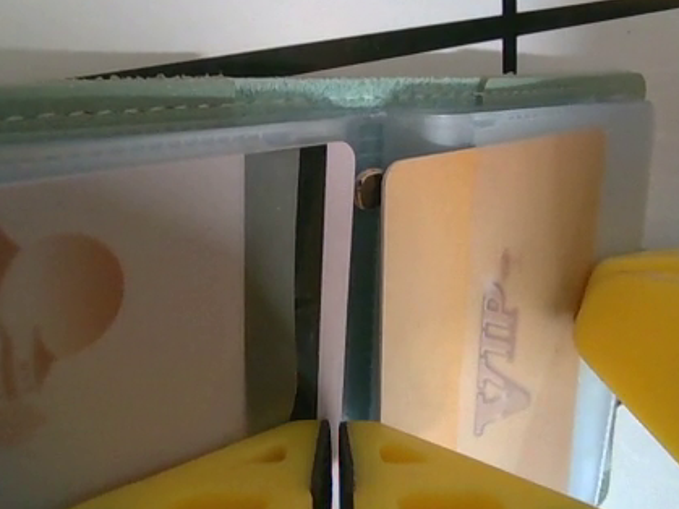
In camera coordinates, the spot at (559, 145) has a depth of 11 cm.
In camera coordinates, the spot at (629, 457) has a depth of 19 cm.
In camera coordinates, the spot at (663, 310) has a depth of 10 cm.
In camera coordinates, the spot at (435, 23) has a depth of 10 cm.
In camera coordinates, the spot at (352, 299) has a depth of 9 cm.
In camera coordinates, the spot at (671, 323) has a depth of 10 cm.
